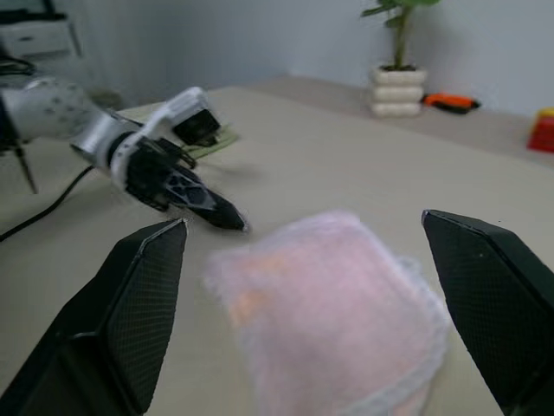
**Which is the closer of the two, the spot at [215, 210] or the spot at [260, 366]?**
The spot at [260, 366].

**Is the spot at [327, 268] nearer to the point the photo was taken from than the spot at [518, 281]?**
No.

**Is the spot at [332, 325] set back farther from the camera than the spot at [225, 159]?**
No.

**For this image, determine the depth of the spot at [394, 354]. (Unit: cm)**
Approximately 20.7 cm.

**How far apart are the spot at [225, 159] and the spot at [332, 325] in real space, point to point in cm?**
Approximately 31.0 cm.

